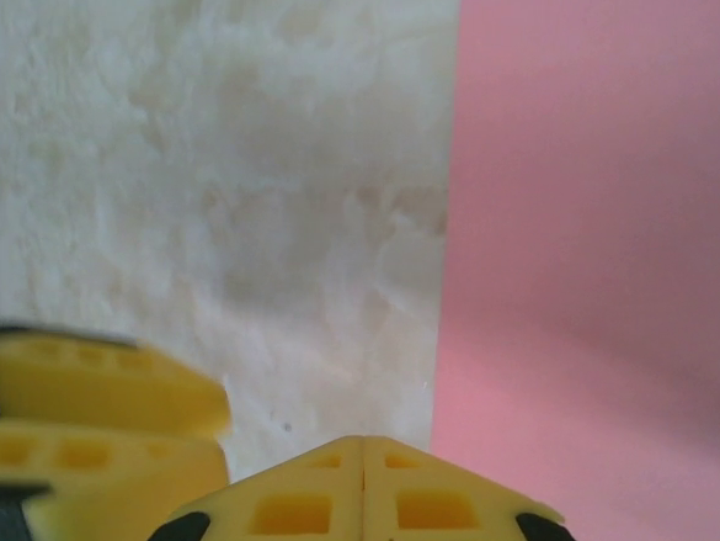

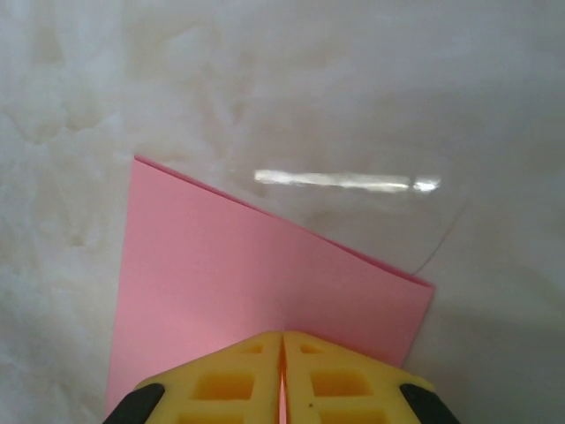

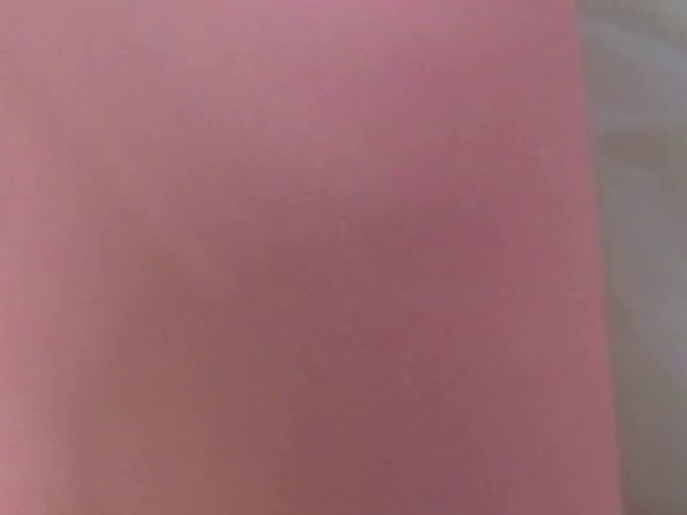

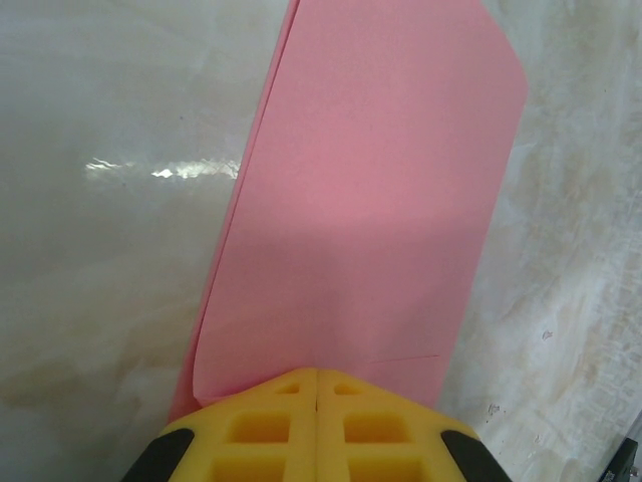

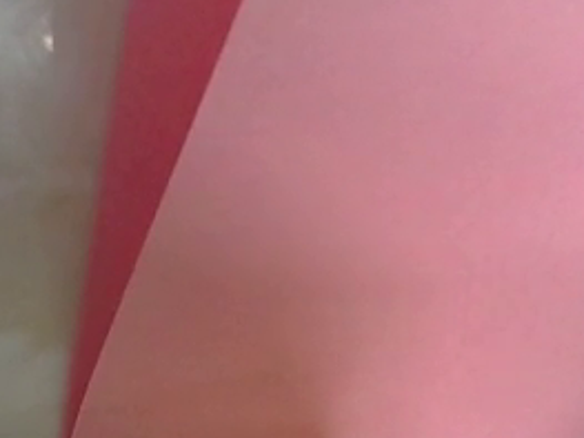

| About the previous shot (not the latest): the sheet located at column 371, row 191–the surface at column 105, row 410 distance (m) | 0.070 |
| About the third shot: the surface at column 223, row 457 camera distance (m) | 0.089 |
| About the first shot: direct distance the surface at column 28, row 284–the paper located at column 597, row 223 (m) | 0.422 |
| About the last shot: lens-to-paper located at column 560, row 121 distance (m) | 0.100 |
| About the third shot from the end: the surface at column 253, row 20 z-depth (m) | 0.083 |
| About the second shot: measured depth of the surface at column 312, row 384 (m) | 0.064 |
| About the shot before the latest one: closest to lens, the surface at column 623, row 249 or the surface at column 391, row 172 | surface at column 391, row 172 |
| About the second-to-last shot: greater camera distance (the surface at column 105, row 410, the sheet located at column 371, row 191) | sheet located at column 371, row 191 |
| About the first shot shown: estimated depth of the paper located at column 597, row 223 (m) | 0.119 |
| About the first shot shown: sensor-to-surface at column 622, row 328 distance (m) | 0.116 |
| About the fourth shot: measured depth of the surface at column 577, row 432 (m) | 0.280 |
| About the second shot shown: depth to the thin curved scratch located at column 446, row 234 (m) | 0.069 |
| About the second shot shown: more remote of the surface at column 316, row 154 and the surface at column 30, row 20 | surface at column 30, row 20 |
